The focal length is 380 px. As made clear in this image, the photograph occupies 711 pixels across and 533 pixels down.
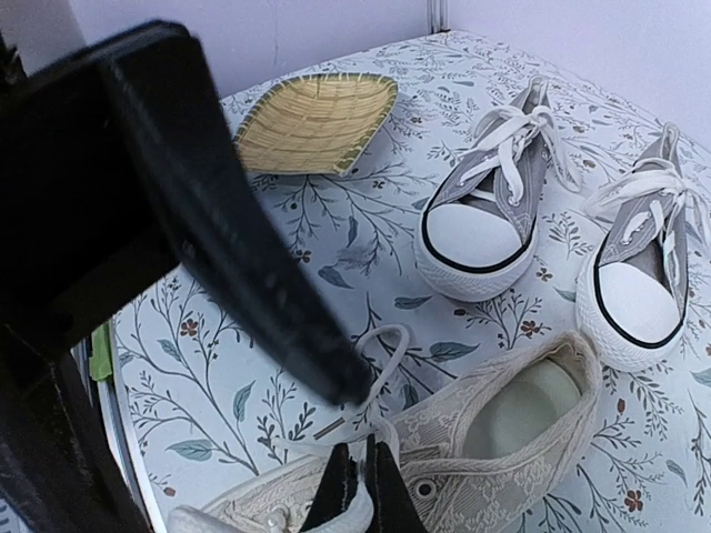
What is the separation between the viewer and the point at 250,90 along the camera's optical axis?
0.531 metres

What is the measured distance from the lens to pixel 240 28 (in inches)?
20.82

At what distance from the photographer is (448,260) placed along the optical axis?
0.228m

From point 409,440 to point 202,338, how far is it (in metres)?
0.176

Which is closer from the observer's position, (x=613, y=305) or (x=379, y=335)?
(x=613, y=305)

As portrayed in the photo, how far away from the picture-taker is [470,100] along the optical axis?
1.447ft

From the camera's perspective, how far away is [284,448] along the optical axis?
7.91 inches

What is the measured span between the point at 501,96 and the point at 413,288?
0.337 meters

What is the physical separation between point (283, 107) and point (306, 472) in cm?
41.0

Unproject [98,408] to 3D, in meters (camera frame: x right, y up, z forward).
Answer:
(-0.206, -0.115, 0.238)

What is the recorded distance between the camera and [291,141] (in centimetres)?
38.7

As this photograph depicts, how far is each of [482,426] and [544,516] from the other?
3.54 inches

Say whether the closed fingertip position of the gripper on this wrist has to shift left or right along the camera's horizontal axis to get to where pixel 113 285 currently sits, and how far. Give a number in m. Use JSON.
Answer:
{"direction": "left", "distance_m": 0.070}

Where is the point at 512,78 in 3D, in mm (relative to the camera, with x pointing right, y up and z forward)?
(231, 276, 485)

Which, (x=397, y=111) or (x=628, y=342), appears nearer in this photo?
(x=628, y=342)

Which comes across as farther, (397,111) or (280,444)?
(397,111)

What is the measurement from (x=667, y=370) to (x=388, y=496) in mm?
248

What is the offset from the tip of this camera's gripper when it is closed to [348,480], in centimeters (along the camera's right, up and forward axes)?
(-0.3, 0.5, -2.0)

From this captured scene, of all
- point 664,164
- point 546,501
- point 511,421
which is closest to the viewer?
point 511,421

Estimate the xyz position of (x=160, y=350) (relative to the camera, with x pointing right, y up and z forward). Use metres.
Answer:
(-0.146, -0.064, 0.251)

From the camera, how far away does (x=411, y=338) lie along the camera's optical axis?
24.1 centimetres

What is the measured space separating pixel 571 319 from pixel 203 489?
263mm

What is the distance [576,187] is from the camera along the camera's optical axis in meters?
0.315

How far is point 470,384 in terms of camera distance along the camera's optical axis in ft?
0.506

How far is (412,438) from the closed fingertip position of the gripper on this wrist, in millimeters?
55

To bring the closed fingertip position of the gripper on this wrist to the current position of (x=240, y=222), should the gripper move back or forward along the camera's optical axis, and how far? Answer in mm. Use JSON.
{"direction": "back", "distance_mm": 40}

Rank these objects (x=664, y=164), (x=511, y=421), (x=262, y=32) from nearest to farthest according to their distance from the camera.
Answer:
(x=511, y=421), (x=664, y=164), (x=262, y=32)
